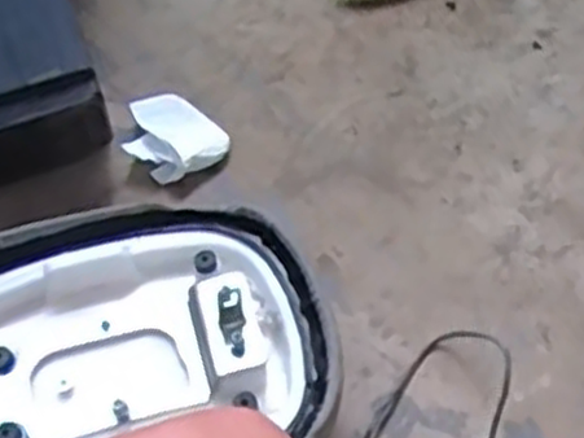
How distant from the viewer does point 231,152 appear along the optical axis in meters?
0.93

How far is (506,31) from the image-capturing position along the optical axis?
1037 mm

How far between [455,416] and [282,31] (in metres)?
0.48

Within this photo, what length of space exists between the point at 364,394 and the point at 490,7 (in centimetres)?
51.0

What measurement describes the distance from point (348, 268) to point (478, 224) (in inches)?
5.27

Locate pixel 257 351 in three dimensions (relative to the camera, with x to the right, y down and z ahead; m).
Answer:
(-0.029, 0.110, 0.771)

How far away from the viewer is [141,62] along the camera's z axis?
100.0 cm

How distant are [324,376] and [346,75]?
0.39m

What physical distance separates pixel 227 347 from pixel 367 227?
22.4cm

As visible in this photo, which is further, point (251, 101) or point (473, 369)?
point (251, 101)

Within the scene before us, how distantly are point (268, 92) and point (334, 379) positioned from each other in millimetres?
374

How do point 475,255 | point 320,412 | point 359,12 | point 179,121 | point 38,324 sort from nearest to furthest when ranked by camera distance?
point 320,412
point 38,324
point 475,255
point 179,121
point 359,12

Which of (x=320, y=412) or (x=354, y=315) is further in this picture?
(x=354, y=315)

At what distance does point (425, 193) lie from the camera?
908mm

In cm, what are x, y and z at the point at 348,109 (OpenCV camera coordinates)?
(6.0, -11.6, 96.5)

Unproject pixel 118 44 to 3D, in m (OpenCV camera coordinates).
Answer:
(-0.192, -0.193, 1.015)

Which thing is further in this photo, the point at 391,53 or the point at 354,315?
the point at 391,53

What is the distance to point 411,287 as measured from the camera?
847 mm

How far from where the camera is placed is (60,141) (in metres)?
0.85

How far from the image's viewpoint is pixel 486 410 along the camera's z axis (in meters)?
0.77

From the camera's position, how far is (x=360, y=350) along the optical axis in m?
0.81

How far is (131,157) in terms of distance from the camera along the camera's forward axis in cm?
91.8

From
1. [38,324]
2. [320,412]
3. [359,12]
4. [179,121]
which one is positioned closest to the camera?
[320,412]
